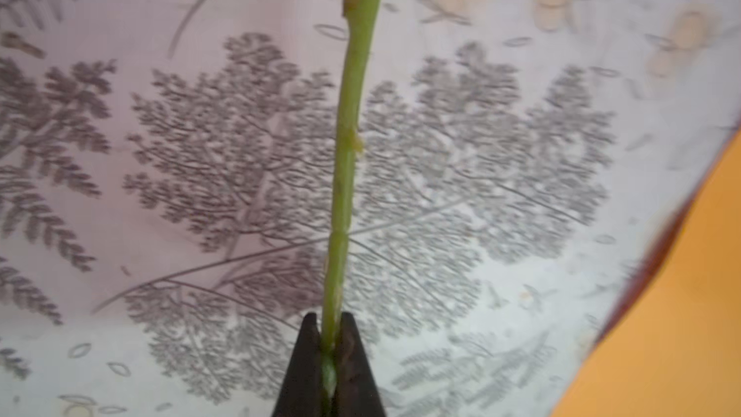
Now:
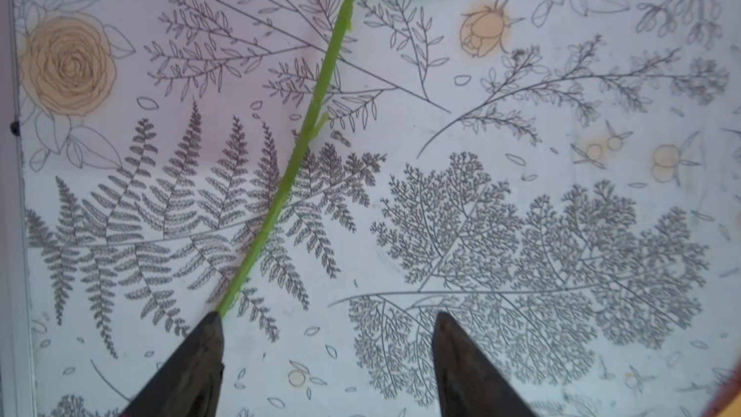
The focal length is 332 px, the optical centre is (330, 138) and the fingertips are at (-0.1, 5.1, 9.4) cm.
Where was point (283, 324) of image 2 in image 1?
[30, 352]
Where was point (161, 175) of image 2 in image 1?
out of view
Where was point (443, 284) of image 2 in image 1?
[261, 241]
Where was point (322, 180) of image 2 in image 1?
[14, 125]
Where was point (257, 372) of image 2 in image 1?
out of view
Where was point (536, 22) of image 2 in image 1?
out of view
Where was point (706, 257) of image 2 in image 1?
[611, 128]
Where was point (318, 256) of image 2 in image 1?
[51, 246]
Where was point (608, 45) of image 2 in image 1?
out of view
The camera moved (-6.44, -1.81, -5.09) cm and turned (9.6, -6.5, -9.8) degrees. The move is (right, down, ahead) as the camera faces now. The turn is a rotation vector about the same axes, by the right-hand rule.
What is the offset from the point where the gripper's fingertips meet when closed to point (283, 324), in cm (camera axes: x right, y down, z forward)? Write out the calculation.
Same point in image 1: (30, 352)
Lens distortion: small
Without the rotation = (30, 352) rotated by (-9.6, 6.5, 9.8) degrees = (29, 358)
Disparity in x = 29 - 283 = -254 px
Pixels from centre = 29 - 330 = -301 px
Depth = (focal length * move right - pixels from centre * move ahead) / disparity = (332 * (-6.44) - (-301) * (-5.09)) / (-254) = (-2138.08 - 1532.09) / (-254) = -3670.17 / (-254) = 14.4 cm
Right of the camera ~ -2.0 cm
Down from the camera ~ 7.5 cm
From the fingertips = (right, down, depth) - fingertips = (-2.0, 7.5, 14.4) - (-0.1, 5.1, 9.4) = (-1.9, 2.4, 5.0) cm
Between the fingers? no
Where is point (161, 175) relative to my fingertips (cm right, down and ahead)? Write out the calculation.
Same point in image 1: out of view, so can't triangulate
Depth ~ 14.2 cm
Right of the camera ~ -7.2 cm
Down from the camera ~ 1.4 cm
From the fingertips = (right, down, depth) - fingertips = (-7.2, 1.4, 14.2) - (-0.1, 5.1, 9.4) = (-7.1, -3.7, 4.8) cm
Between the fingers? no
